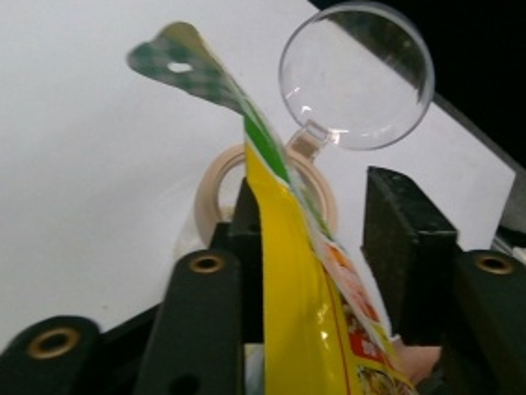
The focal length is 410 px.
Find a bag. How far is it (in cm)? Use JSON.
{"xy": [290, 280], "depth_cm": 7.6}
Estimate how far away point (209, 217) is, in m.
0.21
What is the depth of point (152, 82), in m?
0.34
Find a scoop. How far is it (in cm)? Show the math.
Pixel: (359, 73)
Edge pixels: (304, 22), (412, 130)
Size in the image = sqrt((412 - 304)^2 + (130 - 22)^2) = 153 px
Real size ≈ 7.7 cm
Distance = focal length * real size / size in the image = 410 * 7.7 / 153 = 20.6 cm
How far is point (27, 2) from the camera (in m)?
0.33
